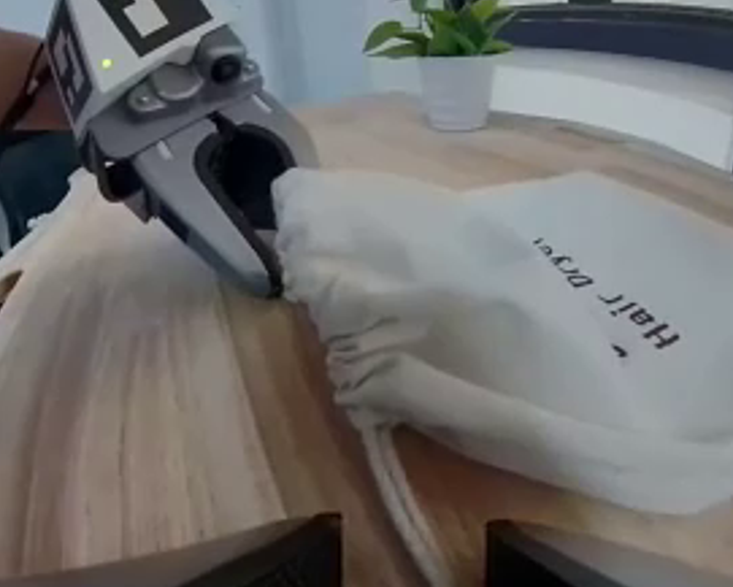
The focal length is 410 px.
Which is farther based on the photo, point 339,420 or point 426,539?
point 339,420

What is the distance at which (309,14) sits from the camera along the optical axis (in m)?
1.40

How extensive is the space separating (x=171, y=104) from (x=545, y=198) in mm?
247

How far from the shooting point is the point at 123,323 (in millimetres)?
231

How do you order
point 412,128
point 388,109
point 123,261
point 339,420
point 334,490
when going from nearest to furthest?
point 334,490 < point 339,420 < point 123,261 < point 412,128 < point 388,109

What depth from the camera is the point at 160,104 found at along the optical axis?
19.9 cm

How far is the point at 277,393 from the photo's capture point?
16.5cm

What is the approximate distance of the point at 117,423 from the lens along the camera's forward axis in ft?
0.53

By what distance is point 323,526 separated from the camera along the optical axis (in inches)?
3.98

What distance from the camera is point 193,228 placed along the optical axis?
0.20 meters

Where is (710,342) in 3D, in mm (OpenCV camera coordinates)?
(149, 19, 140)

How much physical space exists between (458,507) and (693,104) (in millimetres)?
881

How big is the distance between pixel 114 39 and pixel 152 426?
0.17 metres

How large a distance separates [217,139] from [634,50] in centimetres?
85.7

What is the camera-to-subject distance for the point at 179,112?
20.8 cm

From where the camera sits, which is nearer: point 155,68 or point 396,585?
point 396,585

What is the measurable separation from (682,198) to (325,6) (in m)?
1.38

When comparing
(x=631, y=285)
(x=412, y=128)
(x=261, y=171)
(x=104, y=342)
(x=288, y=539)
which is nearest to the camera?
(x=288, y=539)

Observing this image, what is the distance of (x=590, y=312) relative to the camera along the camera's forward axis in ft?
0.55

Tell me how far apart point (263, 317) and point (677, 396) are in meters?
0.19

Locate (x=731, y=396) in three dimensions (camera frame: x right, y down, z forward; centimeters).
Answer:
(13.8, 3.7, 11.6)

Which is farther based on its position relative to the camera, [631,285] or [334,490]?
[631,285]

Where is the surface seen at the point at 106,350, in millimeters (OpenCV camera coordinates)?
(-144, 29, 210)
